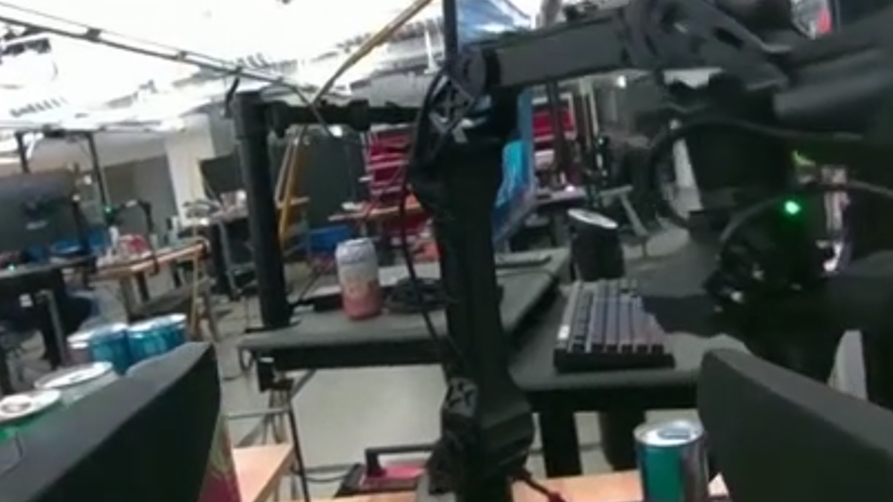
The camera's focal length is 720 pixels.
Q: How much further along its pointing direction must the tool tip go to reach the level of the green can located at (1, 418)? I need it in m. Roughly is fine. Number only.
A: 0.28
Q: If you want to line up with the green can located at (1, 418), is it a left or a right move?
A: left
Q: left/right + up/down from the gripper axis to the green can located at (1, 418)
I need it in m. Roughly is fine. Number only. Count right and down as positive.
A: -0.25, 0.19
